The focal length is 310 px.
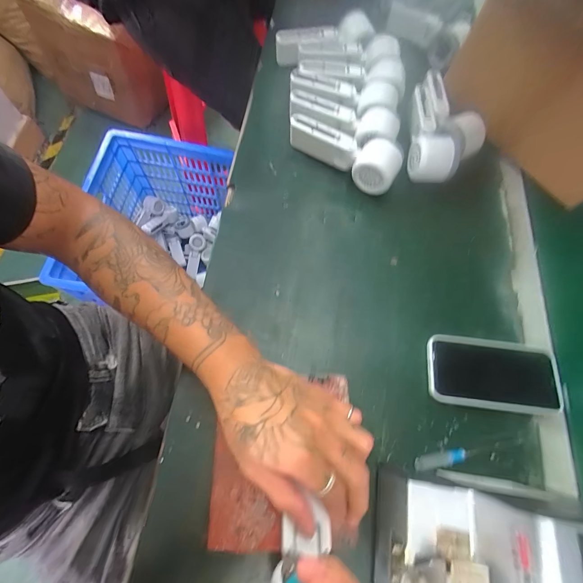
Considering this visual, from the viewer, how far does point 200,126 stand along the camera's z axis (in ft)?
3.151

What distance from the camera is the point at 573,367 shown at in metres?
1.196

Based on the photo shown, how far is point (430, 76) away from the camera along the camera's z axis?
0.497 meters

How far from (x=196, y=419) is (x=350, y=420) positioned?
6.51 inches

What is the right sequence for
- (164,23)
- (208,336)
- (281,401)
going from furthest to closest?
(164,23), (208,336), (281,401)

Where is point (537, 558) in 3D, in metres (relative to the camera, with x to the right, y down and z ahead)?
(0.152, 0.165, 0.190)

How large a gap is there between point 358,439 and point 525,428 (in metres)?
0.221

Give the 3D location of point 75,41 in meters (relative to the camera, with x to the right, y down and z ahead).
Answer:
(-0.807, -0.931, 1.147)

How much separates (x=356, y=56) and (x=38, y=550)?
819 millimetres

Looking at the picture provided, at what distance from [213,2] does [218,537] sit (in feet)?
3.029

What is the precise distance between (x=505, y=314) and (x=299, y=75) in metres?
0.452

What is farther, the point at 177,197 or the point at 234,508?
the point at 177,197

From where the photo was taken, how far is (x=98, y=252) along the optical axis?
30.2cm

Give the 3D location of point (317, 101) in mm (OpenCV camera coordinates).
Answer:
(38, -279, 450)

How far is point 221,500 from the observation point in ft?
0.885

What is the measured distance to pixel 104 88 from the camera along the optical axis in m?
1.263

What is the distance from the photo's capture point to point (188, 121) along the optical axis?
965 millimetres

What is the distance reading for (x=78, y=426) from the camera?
386 mm

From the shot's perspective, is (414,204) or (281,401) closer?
(281,401)

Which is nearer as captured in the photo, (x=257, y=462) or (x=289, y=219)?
(x=257, y=462)

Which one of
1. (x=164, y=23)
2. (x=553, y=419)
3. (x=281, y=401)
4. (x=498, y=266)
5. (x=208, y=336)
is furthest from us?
(x=164, y=23)

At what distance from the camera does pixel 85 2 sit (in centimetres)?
106.4

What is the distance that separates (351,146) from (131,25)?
2.318 ft
